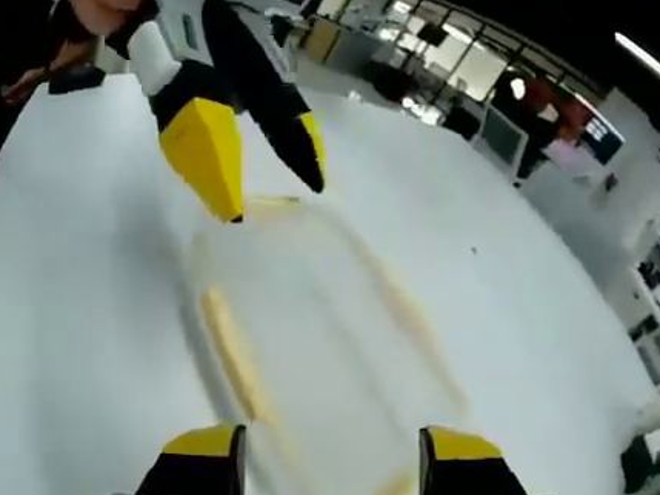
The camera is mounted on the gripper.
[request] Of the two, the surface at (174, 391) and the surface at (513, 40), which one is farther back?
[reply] the surface at (513, 40)
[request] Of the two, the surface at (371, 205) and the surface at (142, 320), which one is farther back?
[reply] the surface at (371, 205)
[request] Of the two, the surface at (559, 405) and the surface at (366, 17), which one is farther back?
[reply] the surface at (366, 17)
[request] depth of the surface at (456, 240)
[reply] 435 millimeters
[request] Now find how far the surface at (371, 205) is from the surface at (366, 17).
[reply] 5802 millimeters
